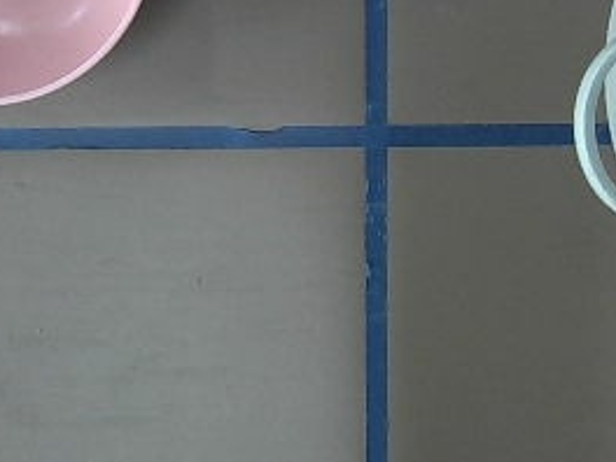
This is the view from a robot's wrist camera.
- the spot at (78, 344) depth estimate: 19.5 in
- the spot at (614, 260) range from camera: 18.9 in
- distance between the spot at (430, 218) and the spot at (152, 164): 4.9 in
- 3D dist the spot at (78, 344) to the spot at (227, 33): 6.1 in
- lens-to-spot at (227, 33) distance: 18.5 in
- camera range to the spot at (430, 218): 18.9 in
